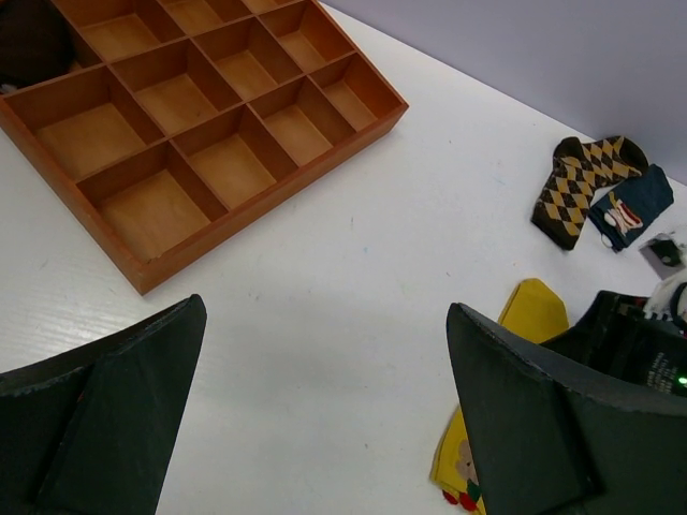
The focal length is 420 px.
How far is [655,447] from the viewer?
0.169ft

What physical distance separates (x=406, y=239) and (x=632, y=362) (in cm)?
23.8

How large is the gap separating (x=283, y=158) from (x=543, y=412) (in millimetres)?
364

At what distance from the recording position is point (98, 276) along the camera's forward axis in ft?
1.111

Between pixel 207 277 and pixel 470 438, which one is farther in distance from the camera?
pixel 207 277

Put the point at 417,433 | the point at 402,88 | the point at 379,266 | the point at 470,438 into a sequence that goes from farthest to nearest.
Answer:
1. the point at 402,88
2. the point at 379,266
3. the point at 417,433
4. the point at 470,438

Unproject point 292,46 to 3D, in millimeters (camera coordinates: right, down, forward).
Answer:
(-60, -259, 506)

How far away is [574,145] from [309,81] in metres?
0.445

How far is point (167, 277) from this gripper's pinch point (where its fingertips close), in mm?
247

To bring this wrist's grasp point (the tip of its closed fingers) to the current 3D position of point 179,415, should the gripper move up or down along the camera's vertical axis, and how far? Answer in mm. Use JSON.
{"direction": "down", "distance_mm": 30}

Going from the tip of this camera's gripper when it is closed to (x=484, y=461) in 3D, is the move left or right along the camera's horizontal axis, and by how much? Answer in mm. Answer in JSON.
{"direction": "right", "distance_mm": 44}

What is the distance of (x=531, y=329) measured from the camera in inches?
19.34

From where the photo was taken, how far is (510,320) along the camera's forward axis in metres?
0.483

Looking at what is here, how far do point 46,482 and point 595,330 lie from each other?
393 mm

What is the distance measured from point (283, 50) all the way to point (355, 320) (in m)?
0.292

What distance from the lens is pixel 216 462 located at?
1.064ft

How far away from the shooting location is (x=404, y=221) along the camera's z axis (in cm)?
48.1

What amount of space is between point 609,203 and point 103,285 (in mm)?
680

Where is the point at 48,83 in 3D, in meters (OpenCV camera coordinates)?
(-0.232, -0.141, 0.329)

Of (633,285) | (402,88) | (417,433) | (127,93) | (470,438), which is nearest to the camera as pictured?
(470,438)

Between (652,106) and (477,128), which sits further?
(652,106)

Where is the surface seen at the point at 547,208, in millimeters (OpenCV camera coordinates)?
(284, -71, 575)

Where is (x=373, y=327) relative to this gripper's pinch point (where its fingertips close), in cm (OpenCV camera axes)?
(3.7, 4.9, 26.8)

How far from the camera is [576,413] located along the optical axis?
67 millimetres

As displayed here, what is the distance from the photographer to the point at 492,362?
0.344 feet

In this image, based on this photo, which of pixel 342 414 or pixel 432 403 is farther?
pixel 432 403

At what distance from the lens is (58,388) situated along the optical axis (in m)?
0.074
